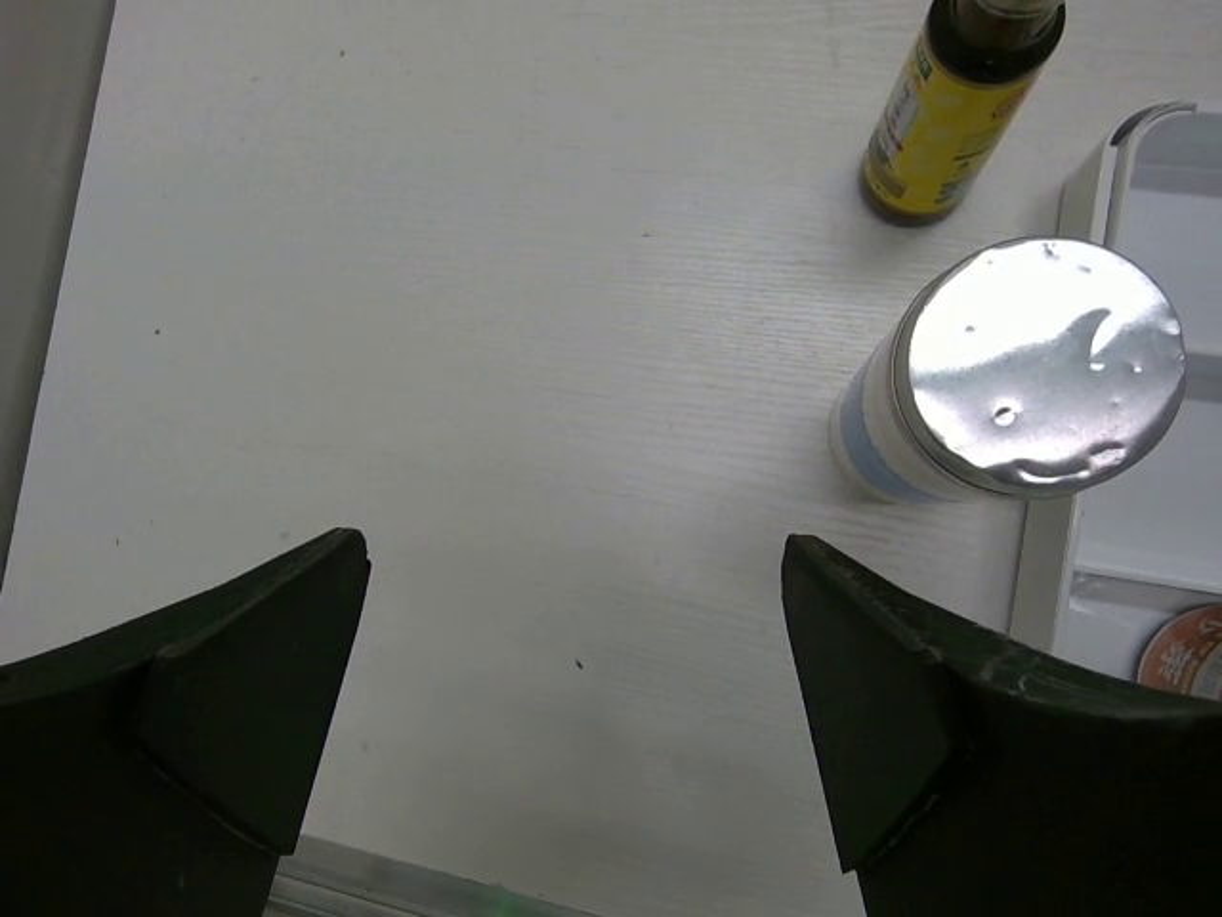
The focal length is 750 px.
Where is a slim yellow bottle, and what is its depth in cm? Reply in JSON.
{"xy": [978, 56], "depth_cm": 20.7}
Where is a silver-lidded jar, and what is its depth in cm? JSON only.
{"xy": [1028, 377], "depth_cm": 16.2}
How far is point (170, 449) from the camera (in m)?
0.370
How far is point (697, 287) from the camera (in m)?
0.326
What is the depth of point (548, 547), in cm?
33.0
